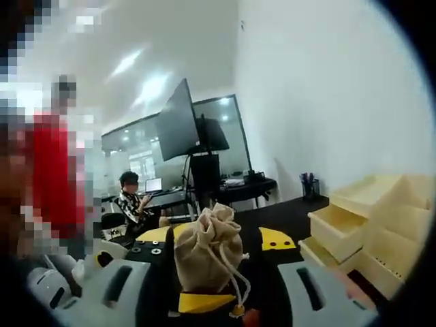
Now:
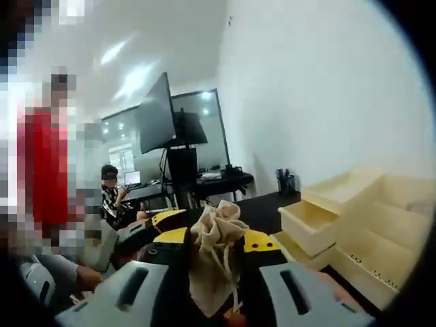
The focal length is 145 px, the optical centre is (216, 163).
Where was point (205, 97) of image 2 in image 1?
[224, 103]
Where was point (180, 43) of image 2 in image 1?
[195, 50]
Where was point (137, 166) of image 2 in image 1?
[158, 173]
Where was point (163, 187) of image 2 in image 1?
[187, 194]
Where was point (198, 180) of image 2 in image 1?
[221, 187]
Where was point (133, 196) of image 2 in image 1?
[157, 203]
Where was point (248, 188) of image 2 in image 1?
[272, 194]
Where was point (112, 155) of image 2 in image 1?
[132, 162]
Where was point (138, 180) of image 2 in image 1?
[159, 187]
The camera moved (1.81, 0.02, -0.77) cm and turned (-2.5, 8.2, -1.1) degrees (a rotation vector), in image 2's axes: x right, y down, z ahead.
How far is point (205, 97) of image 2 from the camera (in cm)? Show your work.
Same point in image 1: (224, 103)
Lens distortion: too large to triangulate
Depth by eye ≈ 264.7 cm
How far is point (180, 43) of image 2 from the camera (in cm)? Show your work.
Same point in image 1: (195, 50)
Lens distortion: too large to triangulate
Depth by eye ≈ 141.2 cm
